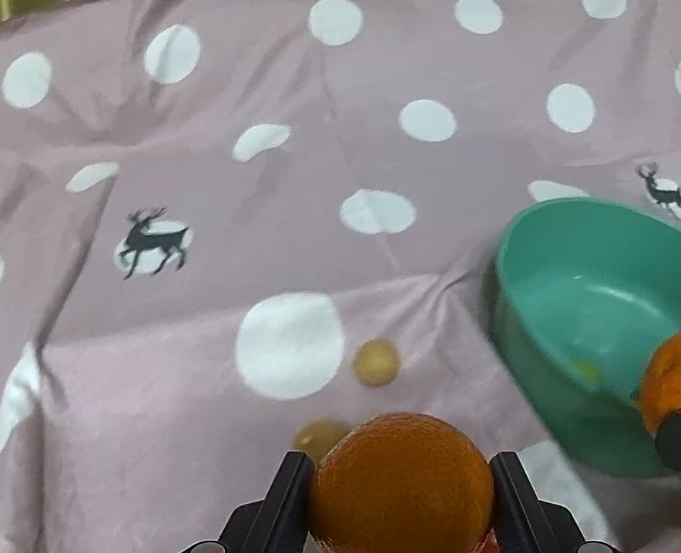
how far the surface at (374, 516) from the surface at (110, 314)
Approximately 10.9 inches
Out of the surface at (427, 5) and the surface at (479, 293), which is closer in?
The surface at (479, 293)
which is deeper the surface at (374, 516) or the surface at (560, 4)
The surface at (560, 4)
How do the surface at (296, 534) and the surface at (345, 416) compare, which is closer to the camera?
The surface at (296, 534)
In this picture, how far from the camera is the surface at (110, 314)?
Approximately 12.0 inches
